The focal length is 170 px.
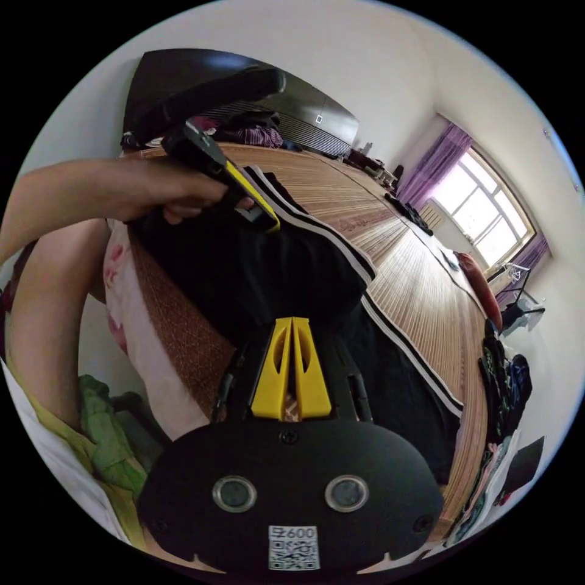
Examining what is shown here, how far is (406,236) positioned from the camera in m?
0.690

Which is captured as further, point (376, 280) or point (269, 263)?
point (376, 280)

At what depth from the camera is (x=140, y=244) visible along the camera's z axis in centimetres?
19.0

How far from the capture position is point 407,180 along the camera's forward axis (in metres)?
2.856

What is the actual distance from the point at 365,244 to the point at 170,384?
0.512m

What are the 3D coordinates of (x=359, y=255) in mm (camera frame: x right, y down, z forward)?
(113, -73, 262)

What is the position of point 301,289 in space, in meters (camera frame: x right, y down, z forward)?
(0.015, -0.013, 0.217)

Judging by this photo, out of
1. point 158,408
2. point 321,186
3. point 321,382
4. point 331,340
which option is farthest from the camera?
point 321,186

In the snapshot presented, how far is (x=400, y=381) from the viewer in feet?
0.761

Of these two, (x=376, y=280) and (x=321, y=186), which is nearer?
(x=376, y=280)

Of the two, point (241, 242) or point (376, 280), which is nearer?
point (241, 242)

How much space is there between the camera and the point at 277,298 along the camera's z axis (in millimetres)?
205

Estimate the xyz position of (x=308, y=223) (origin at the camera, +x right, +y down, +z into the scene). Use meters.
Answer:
(0.032, -0.131, 0.276)

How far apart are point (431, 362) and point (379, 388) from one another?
0.203 meters

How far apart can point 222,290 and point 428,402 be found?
392 mm

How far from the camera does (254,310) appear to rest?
0.597 feet

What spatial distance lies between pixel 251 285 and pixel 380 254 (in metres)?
0.410

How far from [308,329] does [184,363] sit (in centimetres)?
13.9

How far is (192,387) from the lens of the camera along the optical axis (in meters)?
0.144

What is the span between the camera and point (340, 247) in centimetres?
25.6

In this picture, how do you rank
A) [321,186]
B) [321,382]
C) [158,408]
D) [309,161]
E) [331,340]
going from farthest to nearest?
[309,161] → [321,186] → [158,408] → [331,340] → [321,382]

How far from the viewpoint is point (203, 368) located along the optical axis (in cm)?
15.6

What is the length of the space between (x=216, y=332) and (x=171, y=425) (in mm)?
112
